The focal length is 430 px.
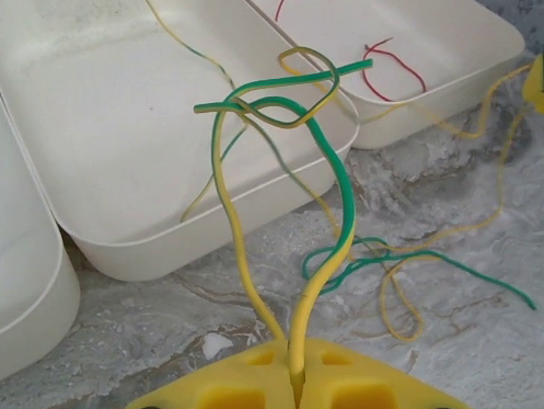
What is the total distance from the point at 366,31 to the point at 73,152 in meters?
0.404

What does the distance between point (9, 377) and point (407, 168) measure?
0.383 meters

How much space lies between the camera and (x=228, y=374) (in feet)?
0.243

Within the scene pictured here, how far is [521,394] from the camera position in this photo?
313mm

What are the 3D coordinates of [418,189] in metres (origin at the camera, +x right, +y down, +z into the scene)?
(0.147, -0.015, 0.425)

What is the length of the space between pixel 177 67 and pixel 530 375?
0.462 meters

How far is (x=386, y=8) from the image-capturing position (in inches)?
24.02

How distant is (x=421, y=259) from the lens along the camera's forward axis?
377mm

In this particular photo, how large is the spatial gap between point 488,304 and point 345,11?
1.462ft

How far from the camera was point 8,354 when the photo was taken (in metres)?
0.264

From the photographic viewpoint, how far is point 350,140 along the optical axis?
0.346 m

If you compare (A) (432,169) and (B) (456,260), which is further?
(A) (432,169)

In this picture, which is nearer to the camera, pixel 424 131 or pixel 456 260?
pixel 456 260

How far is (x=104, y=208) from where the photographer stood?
37.9 cm

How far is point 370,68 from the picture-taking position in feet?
1.736

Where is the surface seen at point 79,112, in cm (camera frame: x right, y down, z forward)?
(-19.8, -9.5, 44.7)

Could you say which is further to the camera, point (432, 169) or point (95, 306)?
point (432, 169)

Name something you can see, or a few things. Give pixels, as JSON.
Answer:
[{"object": "knot", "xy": [285, 103]}]
